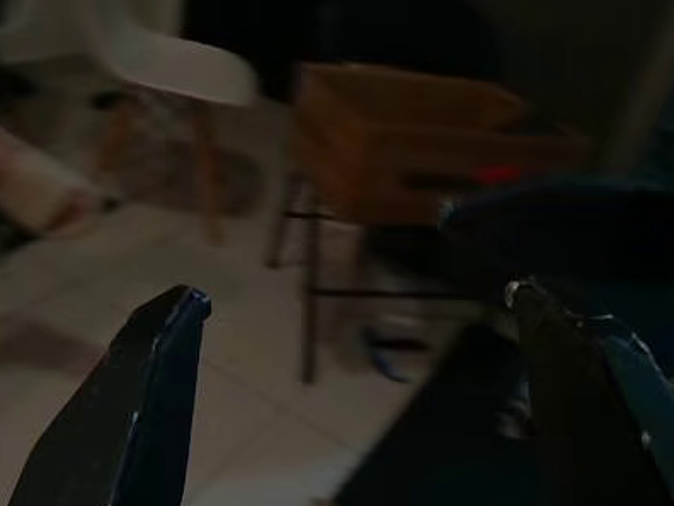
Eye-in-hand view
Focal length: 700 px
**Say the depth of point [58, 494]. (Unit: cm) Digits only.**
6.8

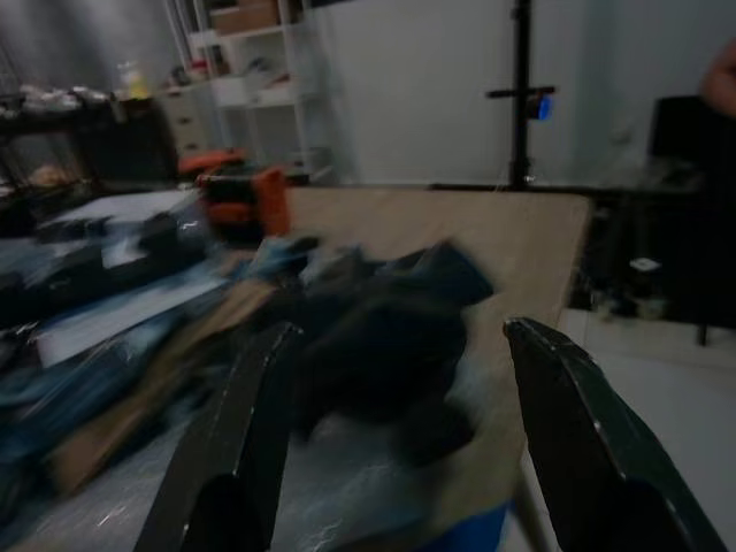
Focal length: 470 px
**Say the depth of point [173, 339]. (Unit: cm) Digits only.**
29.3

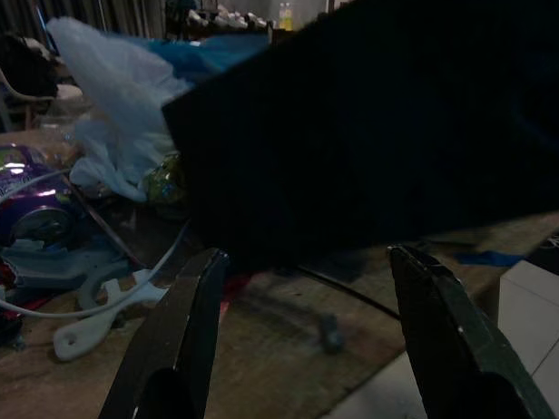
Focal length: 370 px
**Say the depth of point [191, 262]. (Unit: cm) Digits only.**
9.5

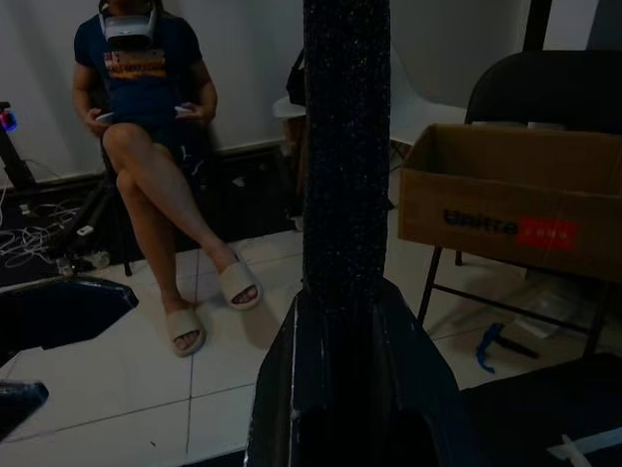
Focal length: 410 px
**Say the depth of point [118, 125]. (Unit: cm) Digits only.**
108.9

